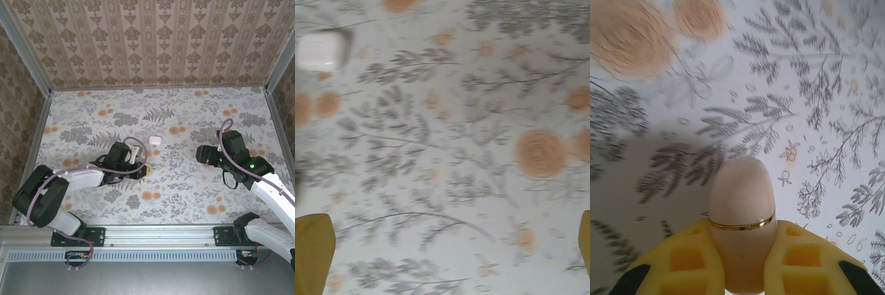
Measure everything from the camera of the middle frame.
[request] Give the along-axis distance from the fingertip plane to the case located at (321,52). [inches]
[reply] 9.7
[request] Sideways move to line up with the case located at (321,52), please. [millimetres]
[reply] 136 left
